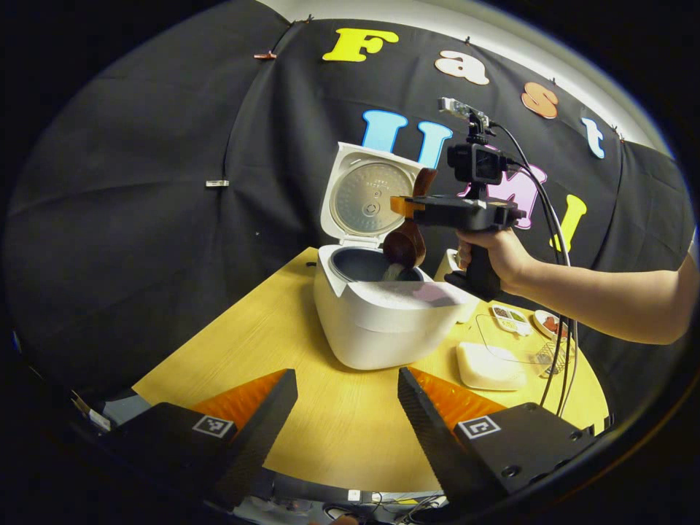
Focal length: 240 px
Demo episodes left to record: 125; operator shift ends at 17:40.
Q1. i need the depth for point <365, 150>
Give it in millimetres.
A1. 418 mm

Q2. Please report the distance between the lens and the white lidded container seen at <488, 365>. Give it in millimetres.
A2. 377 mm

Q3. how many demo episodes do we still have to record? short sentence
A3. There are 125 episodes left to record.

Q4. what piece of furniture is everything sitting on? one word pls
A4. Table

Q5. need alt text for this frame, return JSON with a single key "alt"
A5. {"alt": "Wrist-camera view of an open white rice cooker on a wooden table, with a hand-held gripper reaching in from the right and colorful letters on a black curtain behind"}

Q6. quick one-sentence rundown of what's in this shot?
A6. A person's arm holds a black gripper device over an open white rice cooker on a light wood table, with two orange-and-black gripper jaws in the foreground and a black curtain with colorful letters behind.

